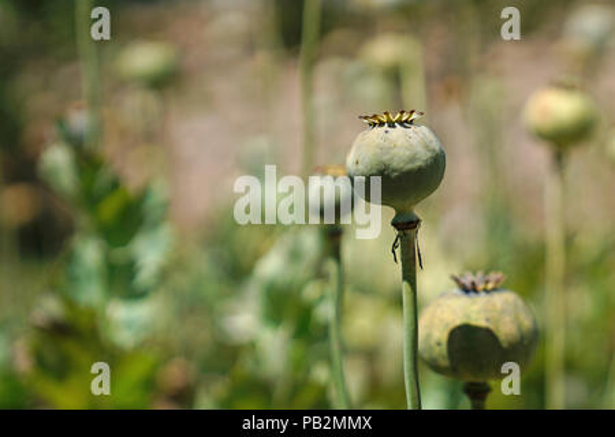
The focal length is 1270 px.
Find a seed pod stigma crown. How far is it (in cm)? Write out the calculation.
Pixel: (391, 119)
Edge pixels: (361, 119), (422, 115)
Apparent size = √((422 - 361)² + (119 - 115)²) = 61 px
Real size ≈ 2.5 cm
Depth = focal length · real size / apparent size = 1270 · 2.5 / 61 = 52.0 cm
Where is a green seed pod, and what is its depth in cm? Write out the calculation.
Pixel: (477, 329)
Edge pixels: (418, 344), (532, 316)
Apparent size = √((532 - 418)² + (344 - 316)²) = 117 px
Real size ≈ 5.1 cm
Depth = focal length · real size / apparent size = 1270 · 5.1 / 117 = 55.4 cm
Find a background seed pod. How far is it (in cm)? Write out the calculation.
Pixel: (399, 161)
Edge pixels: (353, 145), (442, 178)
Apparent size = √((442 - 353)² + (178 - 145)²) = 95 px
Real size ≈ 3.8 cm
Depth = focal length · real size / apparent size = 1270 · 3.8 / 95 = 50.8 cm
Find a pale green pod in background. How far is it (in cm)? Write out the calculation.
Pixel: (561, 115)
Edge pixels: (525, 109), (595, 122)
Apparent size = √((595 - 525)² + (122 - 109)²) = 71 px
Real size ≈ 4.3 cm
Depth = focal length · real size / apparent size = 1270 · 4.3 / 71 = 76.9 cm
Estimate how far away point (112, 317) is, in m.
0.849
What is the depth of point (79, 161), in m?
0.806
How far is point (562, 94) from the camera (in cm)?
77.8
